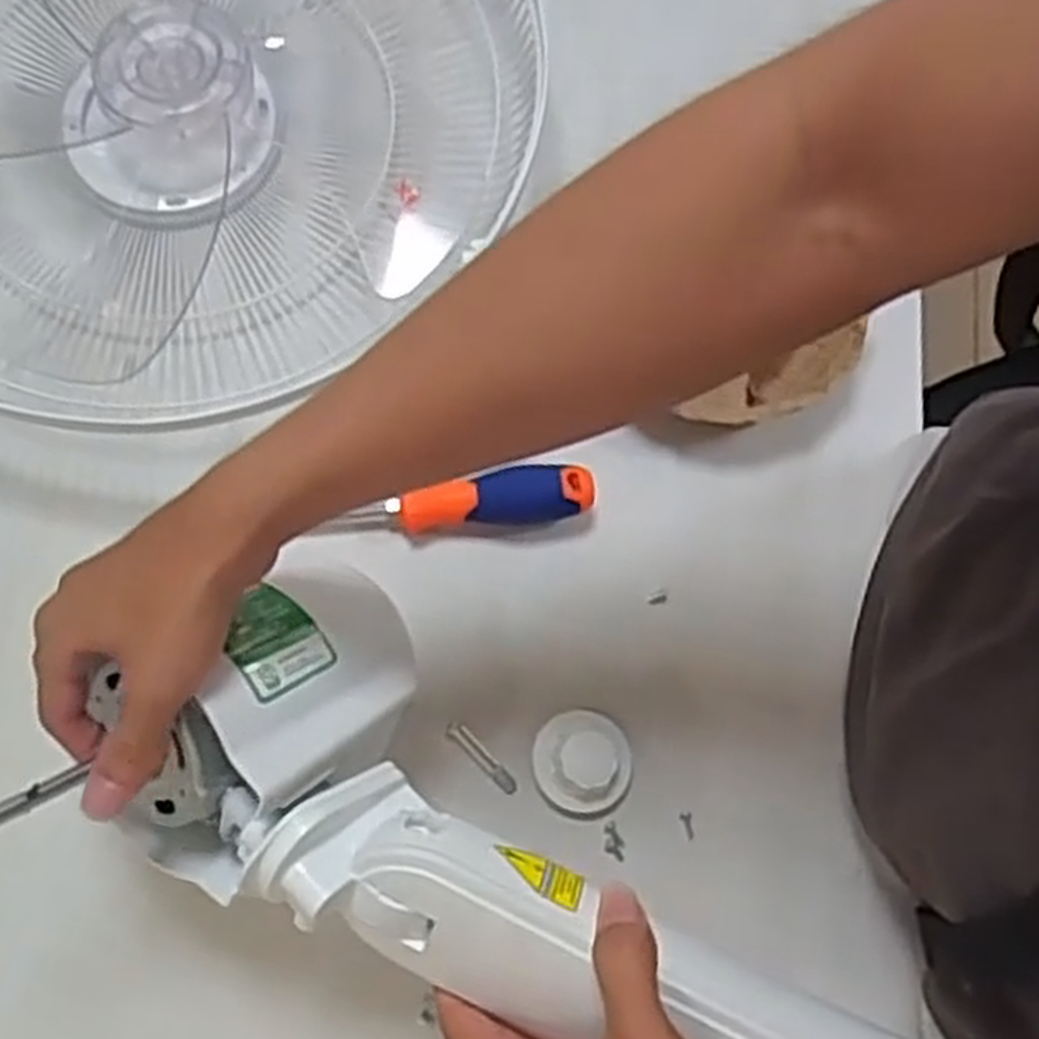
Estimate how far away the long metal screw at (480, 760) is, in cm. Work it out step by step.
Endpoints: (449, 725), (516, 791)
Real size ≈ 5.0 cm
Size in pixels = √((516 - 449)² + (791 - 725)²) = 94 px
Focal length ≈ 1110 px
Depth = focal length × real size / size in pixels = 1110 × 5.0 / 94 = 59.0 cm
